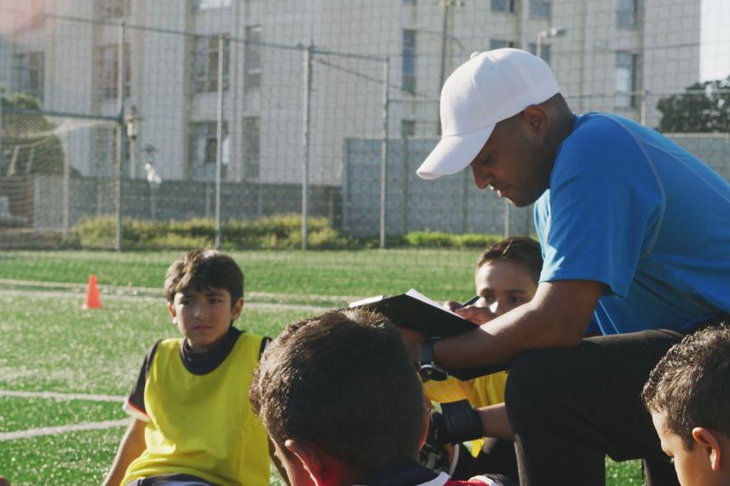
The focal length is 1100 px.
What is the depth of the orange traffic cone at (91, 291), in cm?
1082.8
